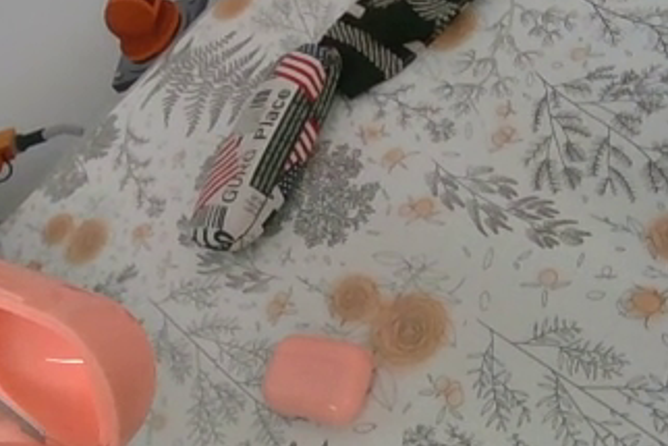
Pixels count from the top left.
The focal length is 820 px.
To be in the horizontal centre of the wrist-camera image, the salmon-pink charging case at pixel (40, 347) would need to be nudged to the right.
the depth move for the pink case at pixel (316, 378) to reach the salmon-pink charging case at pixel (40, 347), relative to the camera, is closer
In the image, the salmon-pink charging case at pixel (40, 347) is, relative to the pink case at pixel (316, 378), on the left.
